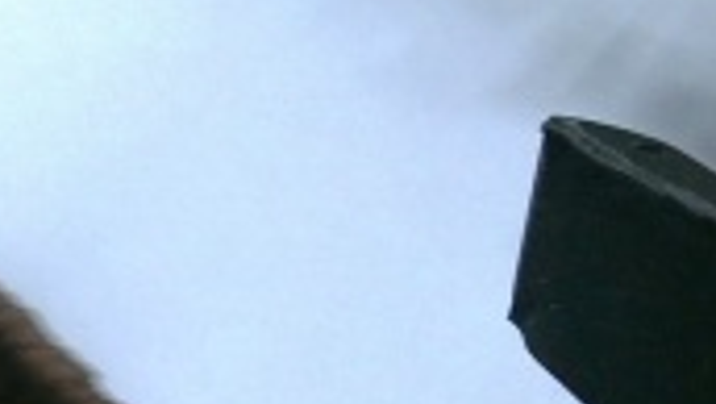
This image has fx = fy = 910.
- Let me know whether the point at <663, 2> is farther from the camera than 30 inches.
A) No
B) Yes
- A)
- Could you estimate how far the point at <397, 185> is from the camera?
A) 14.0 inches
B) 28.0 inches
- A)
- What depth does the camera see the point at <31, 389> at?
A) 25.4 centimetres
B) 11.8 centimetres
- B)
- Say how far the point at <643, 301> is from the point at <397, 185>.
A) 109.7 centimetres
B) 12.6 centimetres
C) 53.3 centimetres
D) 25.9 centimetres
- D)
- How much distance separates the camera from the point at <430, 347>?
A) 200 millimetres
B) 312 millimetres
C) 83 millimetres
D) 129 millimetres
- B)
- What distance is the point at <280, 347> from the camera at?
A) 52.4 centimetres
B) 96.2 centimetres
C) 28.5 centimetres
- C)
